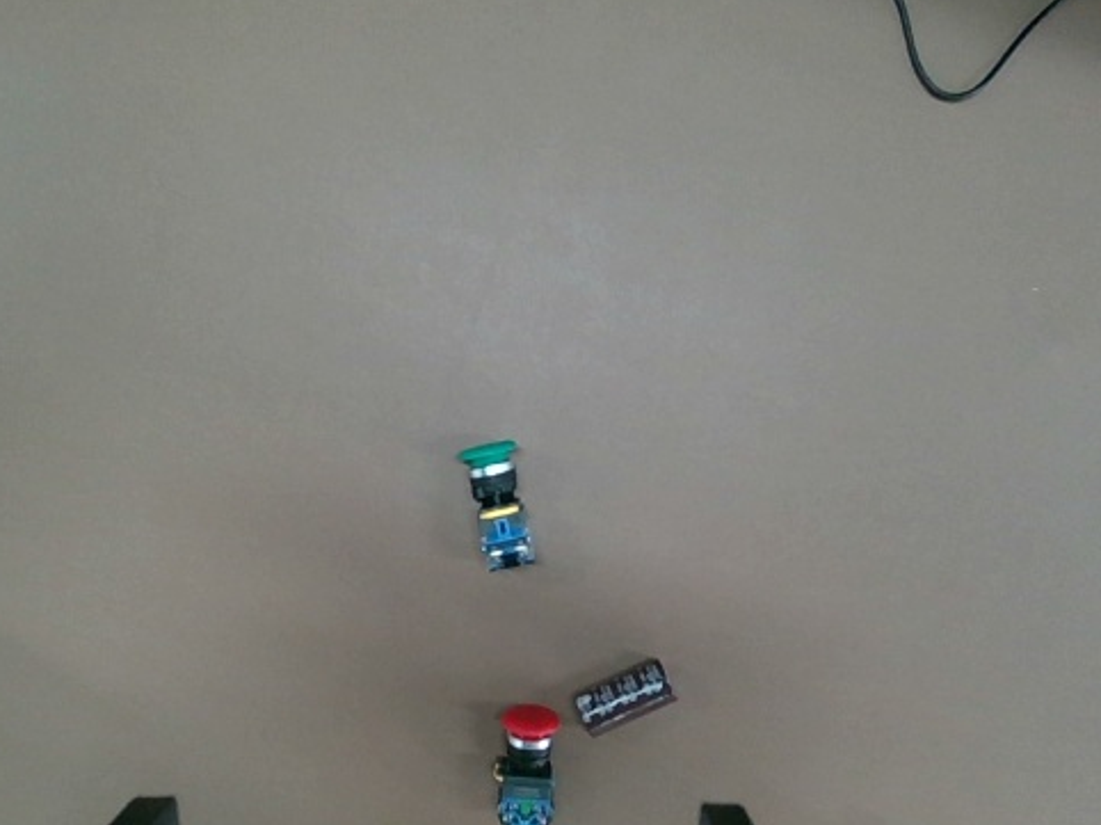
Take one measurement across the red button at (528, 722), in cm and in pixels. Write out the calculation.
True size ≈ 3.7 cm
Endpoints: (503, 722), (560, 722)
Apparent size = 560 - 503 = 57 px
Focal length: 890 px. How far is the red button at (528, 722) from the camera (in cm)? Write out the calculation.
Depth = focal length · true size / apparent size = 890 · 3.7 / 57 = 57.8 cm
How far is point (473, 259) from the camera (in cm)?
56.4
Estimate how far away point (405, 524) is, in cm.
58.5
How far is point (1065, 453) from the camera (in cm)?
56.4
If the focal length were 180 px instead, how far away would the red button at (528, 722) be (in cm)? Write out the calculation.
Depth = focal length · true size / apparent size = 180 · 3.7 / 57 = 11.7 cm
